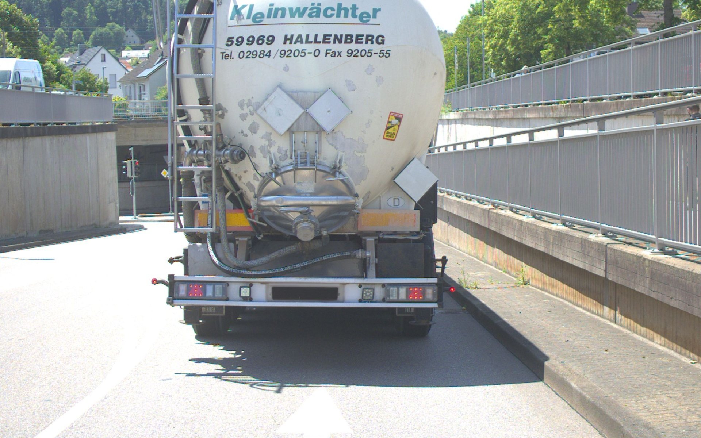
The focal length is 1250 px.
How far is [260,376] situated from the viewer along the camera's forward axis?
417 inches

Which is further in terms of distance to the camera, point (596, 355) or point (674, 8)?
point (674, 8)

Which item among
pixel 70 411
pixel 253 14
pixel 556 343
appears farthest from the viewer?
pixel 556 343

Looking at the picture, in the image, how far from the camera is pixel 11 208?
36236mm

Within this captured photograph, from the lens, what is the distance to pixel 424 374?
10.6 metres

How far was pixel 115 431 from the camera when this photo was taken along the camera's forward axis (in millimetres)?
8058

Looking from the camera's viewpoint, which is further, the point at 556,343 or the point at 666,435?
the point at 556,343

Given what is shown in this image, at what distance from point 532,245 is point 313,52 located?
30.2 ft

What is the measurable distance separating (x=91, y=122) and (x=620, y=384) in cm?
4144

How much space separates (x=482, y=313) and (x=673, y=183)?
5161 mm

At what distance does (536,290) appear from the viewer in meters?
17.3

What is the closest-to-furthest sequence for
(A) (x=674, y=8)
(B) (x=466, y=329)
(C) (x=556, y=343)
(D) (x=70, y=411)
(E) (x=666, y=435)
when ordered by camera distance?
(E) (x=666, y=435) → (D) (x=70, y=411) → (C) (x=556, y=343) → (B) (x=466, y=329) → (A) (x=674, y=8)

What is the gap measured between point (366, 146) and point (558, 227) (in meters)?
6.15

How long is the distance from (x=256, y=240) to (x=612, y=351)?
3.24 m

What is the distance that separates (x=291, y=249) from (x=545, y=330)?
119 inches

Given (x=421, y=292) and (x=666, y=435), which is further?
(x=421, y=292)

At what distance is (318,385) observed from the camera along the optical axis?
10058 millimetres

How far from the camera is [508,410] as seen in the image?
29.1 feet

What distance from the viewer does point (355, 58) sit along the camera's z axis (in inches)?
412

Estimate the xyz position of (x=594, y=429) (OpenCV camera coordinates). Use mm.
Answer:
(1592, 1383, 8098)

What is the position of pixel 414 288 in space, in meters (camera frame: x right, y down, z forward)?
(0.55, 0.61, 10.47)

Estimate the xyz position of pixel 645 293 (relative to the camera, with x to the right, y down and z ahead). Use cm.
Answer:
(267, 70, 1126)

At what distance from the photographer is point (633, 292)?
40.0 ft
